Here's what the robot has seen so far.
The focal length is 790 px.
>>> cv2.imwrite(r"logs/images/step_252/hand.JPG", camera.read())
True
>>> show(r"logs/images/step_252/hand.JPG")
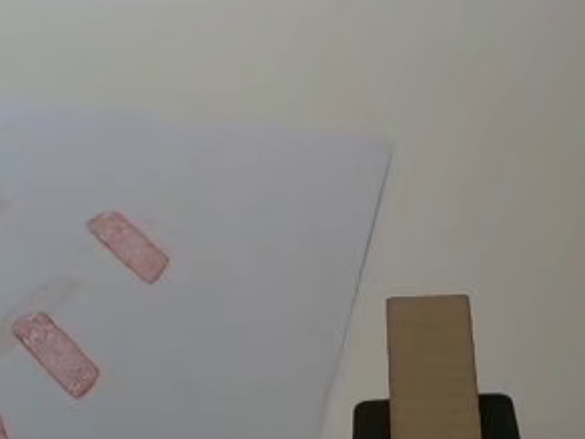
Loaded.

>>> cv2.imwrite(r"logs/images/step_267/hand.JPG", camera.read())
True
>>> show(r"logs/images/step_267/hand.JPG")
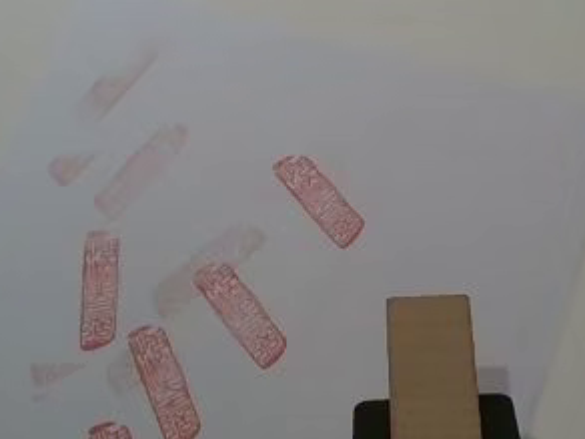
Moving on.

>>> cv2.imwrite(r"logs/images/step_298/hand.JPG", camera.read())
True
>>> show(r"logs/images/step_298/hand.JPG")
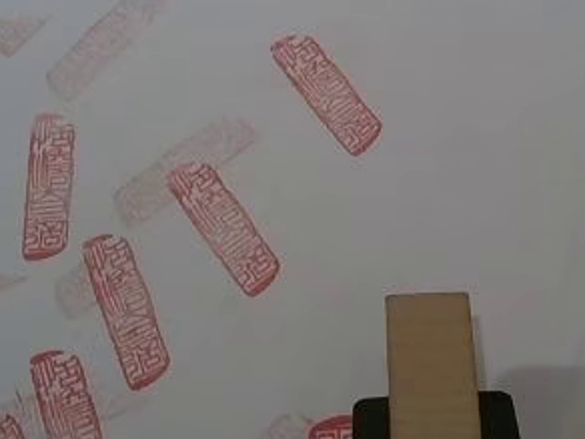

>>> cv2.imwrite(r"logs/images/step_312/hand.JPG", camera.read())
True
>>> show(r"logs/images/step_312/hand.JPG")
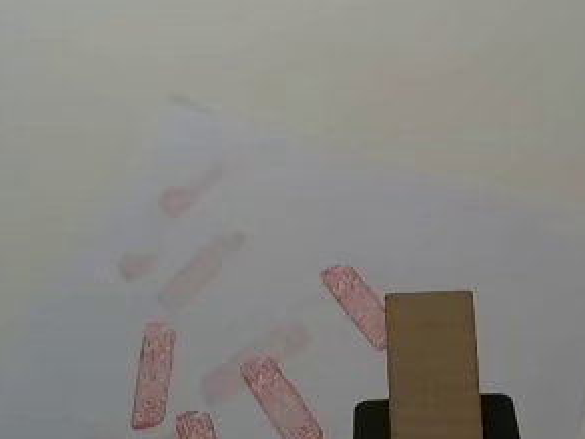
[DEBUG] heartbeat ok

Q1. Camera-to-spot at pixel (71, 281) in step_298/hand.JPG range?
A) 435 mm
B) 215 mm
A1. B

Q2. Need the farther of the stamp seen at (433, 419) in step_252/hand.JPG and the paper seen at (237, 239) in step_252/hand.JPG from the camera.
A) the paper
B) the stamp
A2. A

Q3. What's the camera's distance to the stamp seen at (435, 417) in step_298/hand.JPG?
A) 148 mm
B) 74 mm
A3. A

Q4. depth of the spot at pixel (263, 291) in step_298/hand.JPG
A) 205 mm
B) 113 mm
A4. A

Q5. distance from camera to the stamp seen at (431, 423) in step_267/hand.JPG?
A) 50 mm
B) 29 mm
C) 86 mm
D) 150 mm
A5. D

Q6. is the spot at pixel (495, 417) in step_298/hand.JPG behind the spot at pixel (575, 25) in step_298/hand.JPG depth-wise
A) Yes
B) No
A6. B

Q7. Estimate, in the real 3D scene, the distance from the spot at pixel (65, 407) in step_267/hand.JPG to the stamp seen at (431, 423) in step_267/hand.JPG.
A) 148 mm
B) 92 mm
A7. A

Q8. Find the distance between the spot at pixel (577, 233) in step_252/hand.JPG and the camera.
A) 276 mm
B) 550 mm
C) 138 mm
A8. A

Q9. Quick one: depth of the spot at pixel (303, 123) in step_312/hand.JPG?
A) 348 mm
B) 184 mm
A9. A

